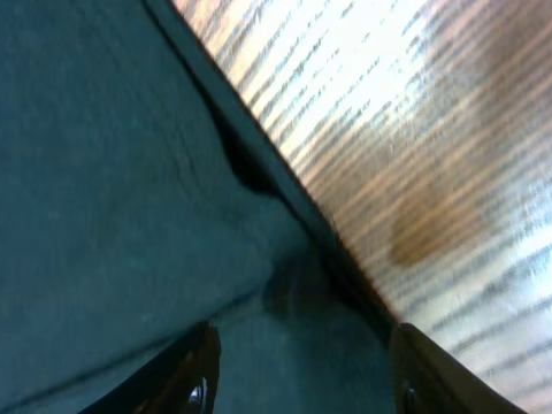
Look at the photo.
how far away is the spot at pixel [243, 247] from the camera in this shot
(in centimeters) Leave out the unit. 12.5
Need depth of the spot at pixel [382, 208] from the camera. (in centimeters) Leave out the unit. 10.4
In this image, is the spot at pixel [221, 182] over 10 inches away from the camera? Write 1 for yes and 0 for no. 0
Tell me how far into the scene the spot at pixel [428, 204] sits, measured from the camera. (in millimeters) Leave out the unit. 98
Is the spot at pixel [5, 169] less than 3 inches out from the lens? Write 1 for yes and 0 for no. 0
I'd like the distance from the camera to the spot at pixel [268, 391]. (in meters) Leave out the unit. 0.149
